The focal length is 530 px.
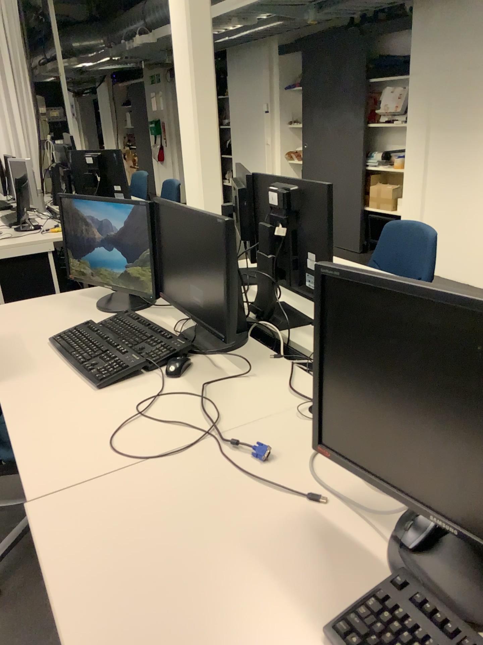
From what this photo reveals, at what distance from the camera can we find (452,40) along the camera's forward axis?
13.4 feet

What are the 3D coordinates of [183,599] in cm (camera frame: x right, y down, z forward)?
(-9, 45, 84)

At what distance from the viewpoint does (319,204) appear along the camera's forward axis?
1642 mm

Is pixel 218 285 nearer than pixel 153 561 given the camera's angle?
No

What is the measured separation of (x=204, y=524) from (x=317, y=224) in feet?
3.18

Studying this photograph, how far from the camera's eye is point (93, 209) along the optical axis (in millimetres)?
2184

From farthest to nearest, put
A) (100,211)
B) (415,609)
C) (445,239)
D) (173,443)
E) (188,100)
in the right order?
(445,239) > (188,100) > (100,211) > (173,443) > (415,609)

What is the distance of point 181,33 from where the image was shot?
11.3ft

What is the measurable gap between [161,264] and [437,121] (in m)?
3.39

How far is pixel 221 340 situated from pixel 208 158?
219 centimetres

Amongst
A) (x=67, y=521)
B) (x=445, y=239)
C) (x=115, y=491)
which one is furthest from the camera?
(x=445, y=239)

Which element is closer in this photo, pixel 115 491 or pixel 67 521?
pixel 67 521

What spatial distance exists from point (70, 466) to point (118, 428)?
16cm

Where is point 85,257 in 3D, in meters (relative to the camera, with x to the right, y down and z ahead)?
(-0.65, -0.25, 2.24)

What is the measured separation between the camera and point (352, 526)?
0.97m

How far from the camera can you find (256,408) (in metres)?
1.37

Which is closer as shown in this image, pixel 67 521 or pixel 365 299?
pixel 365 299

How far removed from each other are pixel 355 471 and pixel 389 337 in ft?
1.31

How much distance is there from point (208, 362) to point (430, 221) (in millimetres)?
3562

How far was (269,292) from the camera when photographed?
2021 mm

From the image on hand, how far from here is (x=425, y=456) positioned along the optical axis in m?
0.81

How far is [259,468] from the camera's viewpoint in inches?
45.2

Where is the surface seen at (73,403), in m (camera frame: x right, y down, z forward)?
(-0.46, 0.24, 1.45)
